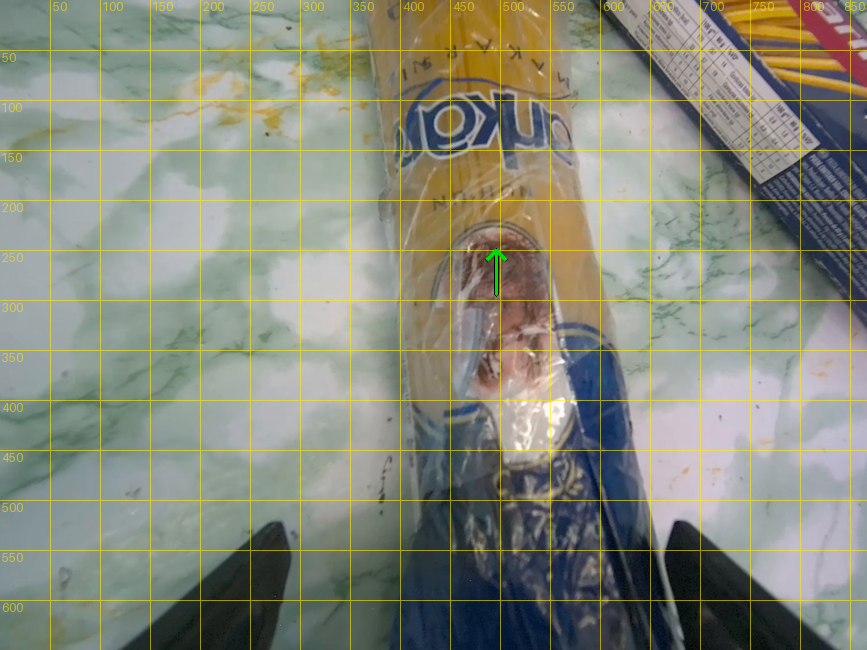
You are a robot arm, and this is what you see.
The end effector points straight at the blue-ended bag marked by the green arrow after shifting 0.3 in to the right and 2.3 in up.
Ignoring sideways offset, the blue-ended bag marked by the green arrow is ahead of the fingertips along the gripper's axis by 1.3 in.
